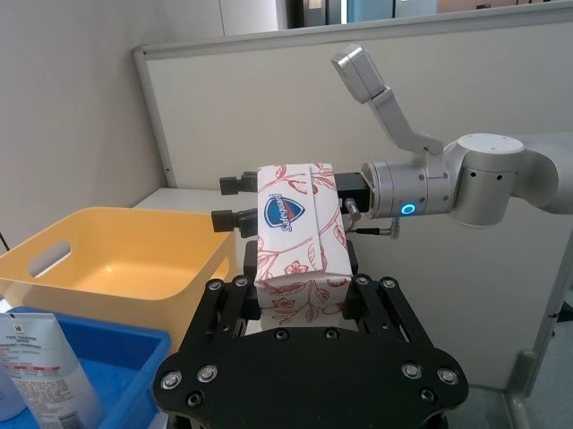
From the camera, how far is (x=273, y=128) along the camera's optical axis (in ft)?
2.692

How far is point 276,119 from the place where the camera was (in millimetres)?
808

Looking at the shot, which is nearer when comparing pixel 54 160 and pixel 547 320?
pixel 54 160

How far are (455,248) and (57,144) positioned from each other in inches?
34.75

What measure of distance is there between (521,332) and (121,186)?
1091 mm

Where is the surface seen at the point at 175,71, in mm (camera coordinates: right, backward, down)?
(-255, -813, -332)

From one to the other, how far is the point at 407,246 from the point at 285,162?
37.3 centimetres

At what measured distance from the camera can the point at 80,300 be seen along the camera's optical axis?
407mm

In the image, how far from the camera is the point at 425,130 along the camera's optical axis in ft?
2.408

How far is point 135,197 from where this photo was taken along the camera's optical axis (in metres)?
0.887

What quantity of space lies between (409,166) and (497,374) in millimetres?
994

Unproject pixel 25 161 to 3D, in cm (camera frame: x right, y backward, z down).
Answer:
(-42.8, -57.4, -8.8)

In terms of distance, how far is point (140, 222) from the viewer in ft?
1.763

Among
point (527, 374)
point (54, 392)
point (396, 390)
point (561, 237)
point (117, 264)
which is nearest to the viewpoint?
point (396, 390)

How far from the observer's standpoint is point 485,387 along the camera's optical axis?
3.501 ft

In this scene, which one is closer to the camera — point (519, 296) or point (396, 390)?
point (396, 390)

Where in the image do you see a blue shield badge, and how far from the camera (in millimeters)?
(279, 214), 153 millimeters

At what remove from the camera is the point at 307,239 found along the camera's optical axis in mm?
148
